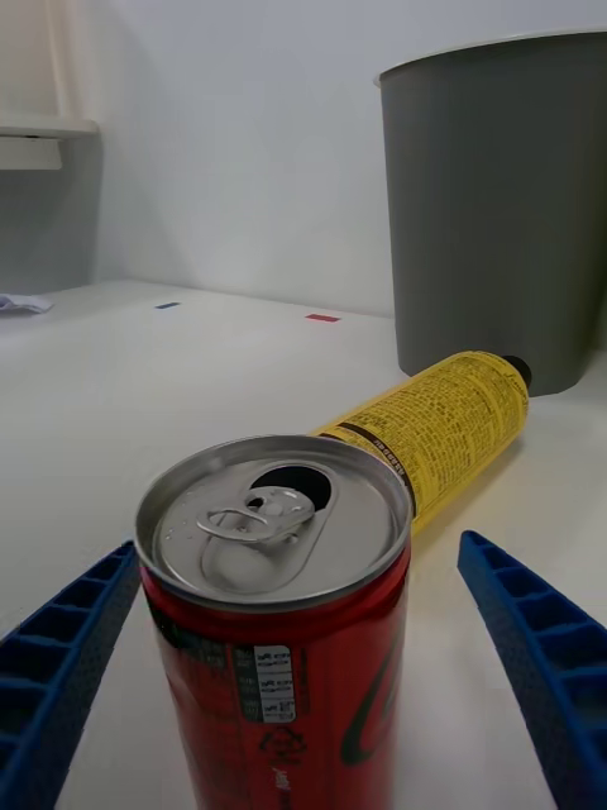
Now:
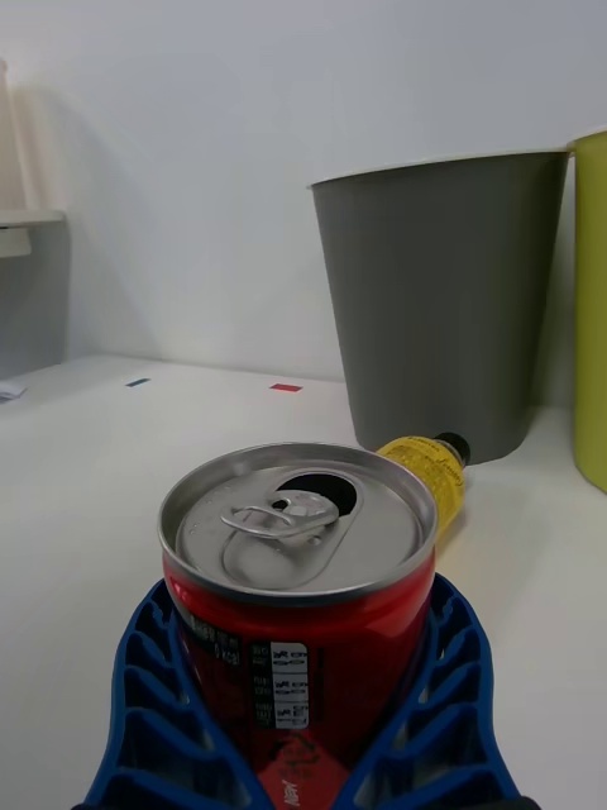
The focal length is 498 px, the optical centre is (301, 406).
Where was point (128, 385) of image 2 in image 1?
[157, 307]
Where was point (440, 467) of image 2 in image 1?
[508, 381]
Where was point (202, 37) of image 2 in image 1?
out of view
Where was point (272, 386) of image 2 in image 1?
[307, 316]
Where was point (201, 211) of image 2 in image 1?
[245, 125]
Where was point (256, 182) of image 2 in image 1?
[307, 92]
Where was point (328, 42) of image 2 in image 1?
out of view
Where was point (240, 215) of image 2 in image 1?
[287, 130]
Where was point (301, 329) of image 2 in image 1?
[342, 258]
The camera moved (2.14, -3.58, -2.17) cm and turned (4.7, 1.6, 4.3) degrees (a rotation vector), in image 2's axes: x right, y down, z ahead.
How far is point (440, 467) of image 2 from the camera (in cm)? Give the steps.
Match in image 1: (508, 381)
Lens distortion: small
Without the rotation = (508, 381) rotated by (-4.7, -1.6, -4.3) degrees = (491, 407)
Shift in y = 407 − 467 = -60 px
Pixels from centre = 407 − 406 = 1 px
Depth = (focal length × move down − pixels from centre × move ahead) / shift = (498 × (-3.58) − 1 × (-2.17)) / (-60) = (-1782.84 − (-2.17)) / (-60) = -1780.67 / (-60) = 29.7 cm
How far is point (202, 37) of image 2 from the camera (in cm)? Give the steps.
Match in image 1: out of view, so can't triangulate
Depth ≈ 60.3 cm
